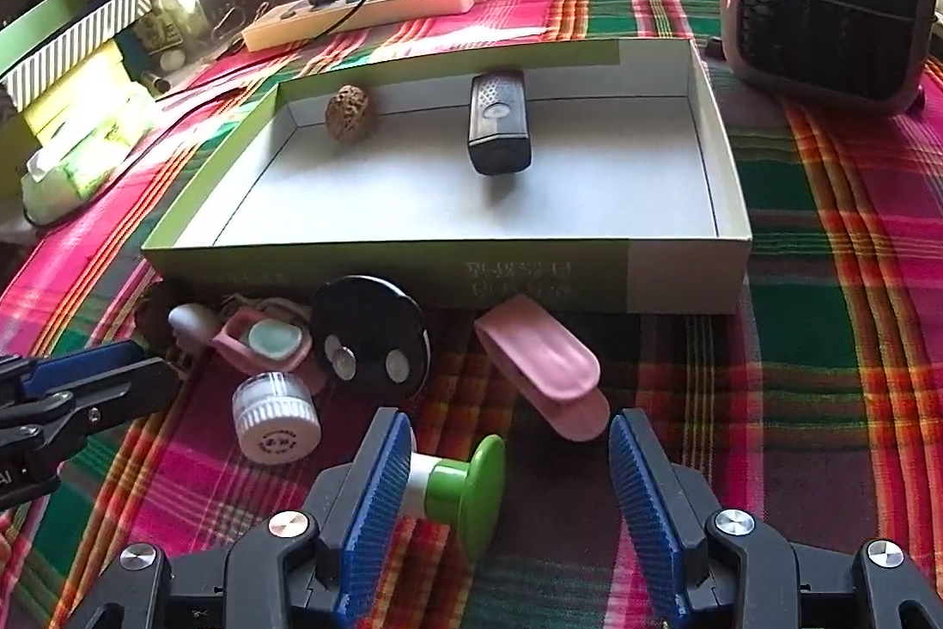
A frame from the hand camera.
**Question:** Does the pink clip sit sideways between the white cap near (276, 419) and the image's right edge?
**Answer:** yes

**Question:** If the robot finishes with the white cap near (276, 419) and moves on to the black remote, is its sideways motion in the image to the left or right?
**Answer:** right

**Question:** If the black disc and the pink clip were packed into a tray keeping their left-to-right order from the photo, which end would the pink clip go in, right or left?
**Answer:** right

**Question:** Sliding a ruler held flat across the picture from its bottom edge upward, which of the pink clip or the black remote does the ruler reach first?
**Answer:** the pink clip

**Question:** If the black remote stays put and the walnut is nudged so they touch, which way is the walnut nudged, right or left, as the camera sees it?
**Answer:** right

**Question:** If objects were handed over in order from the top of the image to the bottom, which of the black remote or the white cap near (276, 419) would be handed over first?
**Answer:** the black remote

